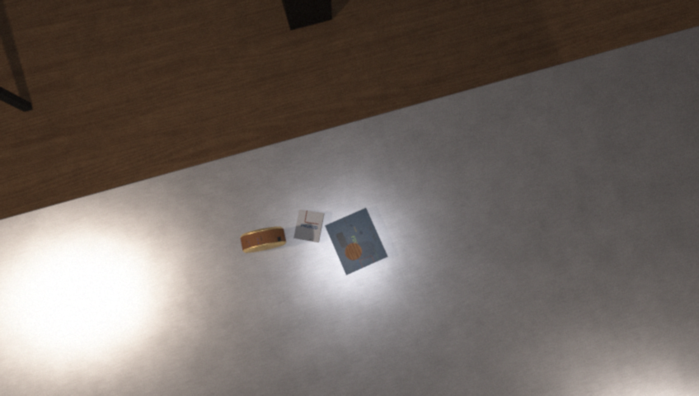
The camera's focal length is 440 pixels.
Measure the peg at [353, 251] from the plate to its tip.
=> around 2.4 cm
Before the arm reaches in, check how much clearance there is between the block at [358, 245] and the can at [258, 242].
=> around 8.1 cm
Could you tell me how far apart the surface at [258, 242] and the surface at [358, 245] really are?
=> around 19.1 cm
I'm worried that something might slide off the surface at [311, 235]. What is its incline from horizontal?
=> around 17°
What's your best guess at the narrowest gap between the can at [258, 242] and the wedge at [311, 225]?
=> around 2.6 cm
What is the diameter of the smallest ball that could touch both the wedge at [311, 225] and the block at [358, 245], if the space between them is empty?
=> around 0.6 cm
